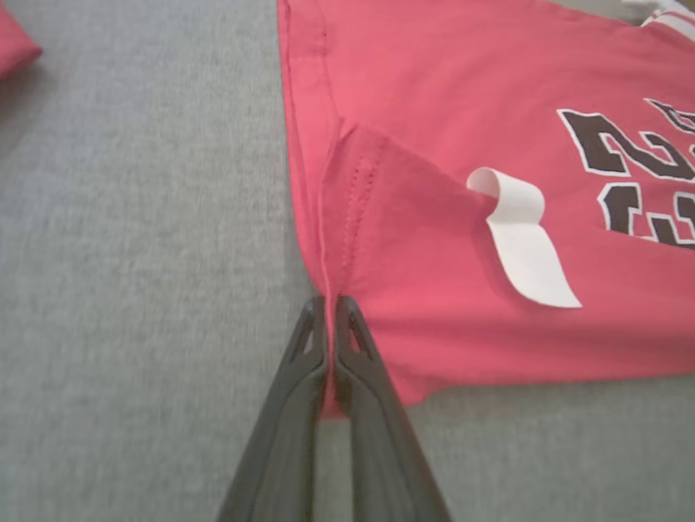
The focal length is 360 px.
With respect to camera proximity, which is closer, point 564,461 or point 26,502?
point 26,502

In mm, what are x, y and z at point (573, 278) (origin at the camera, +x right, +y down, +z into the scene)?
(87, 7, 140)

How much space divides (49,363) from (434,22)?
239mm

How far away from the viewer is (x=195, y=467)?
0.308 feet

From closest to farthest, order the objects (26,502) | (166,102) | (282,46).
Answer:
(26,502) → (166,102) → (282,46)

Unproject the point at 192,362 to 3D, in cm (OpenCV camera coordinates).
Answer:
(-4.6, 3.1, 10.3)

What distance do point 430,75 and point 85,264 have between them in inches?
6.69

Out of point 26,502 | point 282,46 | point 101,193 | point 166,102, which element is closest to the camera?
point 26,502

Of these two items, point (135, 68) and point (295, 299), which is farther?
point (135, 68)

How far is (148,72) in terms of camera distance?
0.142 meters

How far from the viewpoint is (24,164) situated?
0.369 ft

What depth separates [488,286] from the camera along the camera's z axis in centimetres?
12.6

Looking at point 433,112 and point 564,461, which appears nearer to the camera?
point 564,461

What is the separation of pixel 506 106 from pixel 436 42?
0.053 m

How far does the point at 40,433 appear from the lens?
87 mm

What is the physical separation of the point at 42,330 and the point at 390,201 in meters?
0.113

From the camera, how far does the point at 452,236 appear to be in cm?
13.1

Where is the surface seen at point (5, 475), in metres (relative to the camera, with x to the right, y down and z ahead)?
(-0.089, 0.056, 0.081)

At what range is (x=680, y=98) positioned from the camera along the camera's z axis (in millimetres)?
239

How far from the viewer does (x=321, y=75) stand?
0.521ft

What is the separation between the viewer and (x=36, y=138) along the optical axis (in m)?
0.118

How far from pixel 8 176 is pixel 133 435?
0.312 ft

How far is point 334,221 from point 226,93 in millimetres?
78
